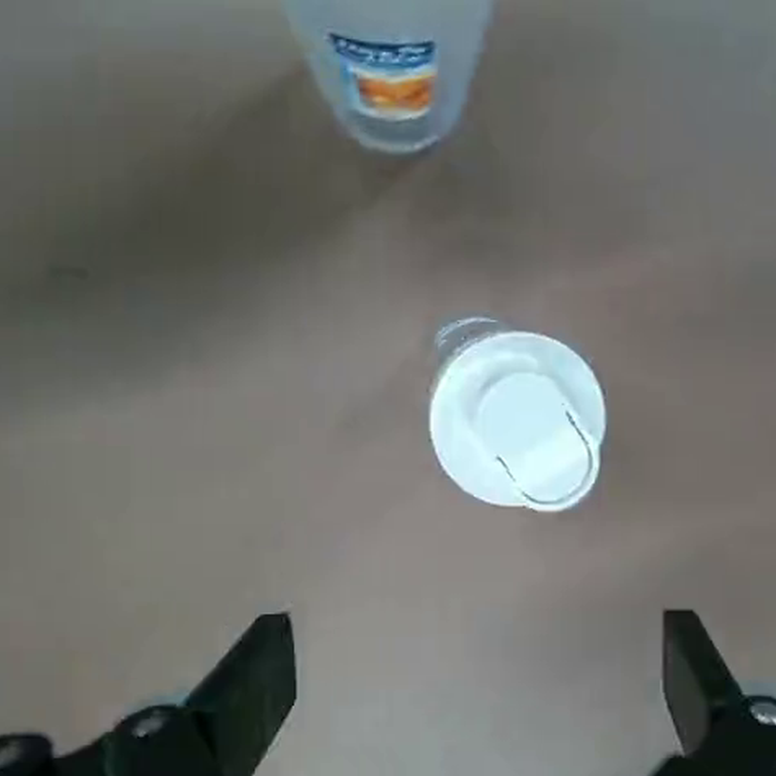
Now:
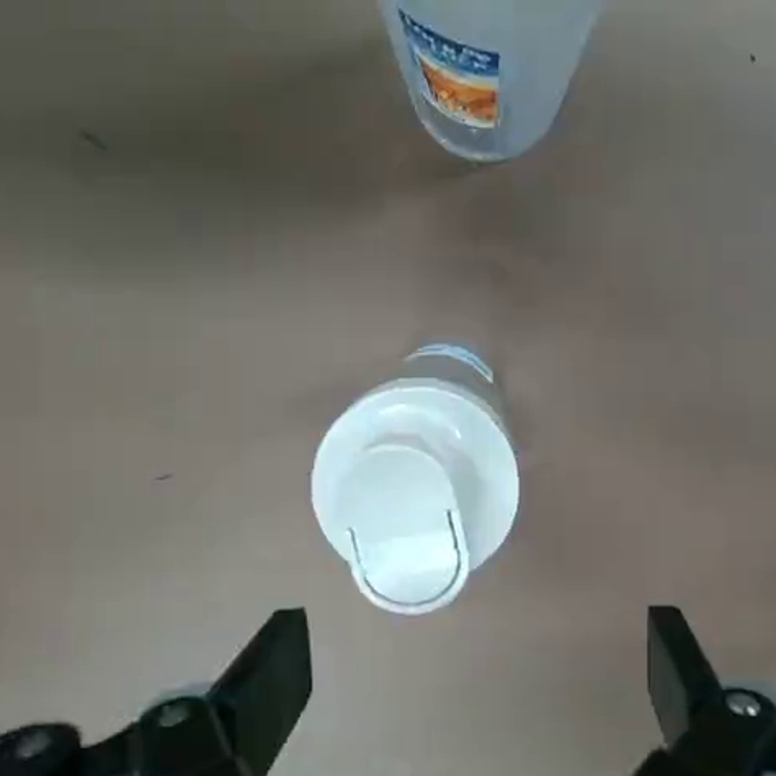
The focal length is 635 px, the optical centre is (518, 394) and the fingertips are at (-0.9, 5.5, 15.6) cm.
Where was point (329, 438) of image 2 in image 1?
[436, 407]
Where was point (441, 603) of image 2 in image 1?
[583, 493]
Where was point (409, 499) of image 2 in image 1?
[534, 413]
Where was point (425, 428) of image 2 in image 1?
[507, 366]
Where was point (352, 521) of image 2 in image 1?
[497, 451]
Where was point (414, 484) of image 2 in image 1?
[532, 400]
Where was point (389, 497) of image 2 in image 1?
[518, 418]
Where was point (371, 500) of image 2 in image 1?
[504, 427]
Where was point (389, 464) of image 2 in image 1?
[505, 394]
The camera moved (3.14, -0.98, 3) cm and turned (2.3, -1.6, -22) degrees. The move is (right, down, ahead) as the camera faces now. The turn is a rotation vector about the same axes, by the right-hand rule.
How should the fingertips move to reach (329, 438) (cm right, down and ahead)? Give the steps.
Match in image 1: (436, 407)
Lens distortion: small
With the camera's turn undone = (436, 407) rotated by (-2.3, 1.6, 22) degrees = (450, 404)
Shift in x = 450 - 329 = 121 px
Pixels from centre = 450 - 518 = -68 px
Depth = (focal length * move right - pixels from centre * move ahead) / shift = (635 * 3.14 - (-68) * 3) / 121 = (1993.9 - (-204)) / 121 = 2197.9 / 121 = 18.2 cm
Right of the camera = (x - centre x) * depth / focal length = (329 - 518) * 18.2 / 635 = -5.4 cm
Down from the camera = (y - centre y) * depth / focal length = (438 - 394) * 18.2 / 635 = 1.3 cm
From the fingertips = (right, down, depth) - fingertips = (-5.4, 1.3, 18.2) - (-0.9, 5.5, 15.6) = (-4.5, -4.2, 2.6) cm
Is that point where the fingertips would close? no
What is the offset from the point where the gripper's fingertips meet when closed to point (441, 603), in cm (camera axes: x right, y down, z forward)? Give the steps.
Match in image 1: (583, 493)
Lens distortion: small
With the camera's turn undone = (583, 493) rotated by (-2.3, 1.6, 22) degrees = (554, 540)
Shift in x = 554 - 441 = 113 px
Pixels from centre = 554 - 518 = 36 px
Depth = (focal length * move right - pixels from centre * move ahead) / shift = (635 * 3.14 - 36 * 3) / 113 = (1993.9 - 108) / 113 = 1885.9 / 113 = 16.7 cm
Right of the camera = (x - centre x) * depth / focal length = (441 - 518) * 16.7 / 635 = -2.0 cm
Down from the camera = (y - centre y) * depth / focal length = (603 - 394) * 16.7 / 635 = 5.5 cm
From the fingertips = (right, down, depth) - fingertips = (-2.0, 5.5, 16.7) - (-0.9, 5.5, 15.6) = (-1.1, 0.0, 1.1) cm
Is that point where the fingertips would close? maybe
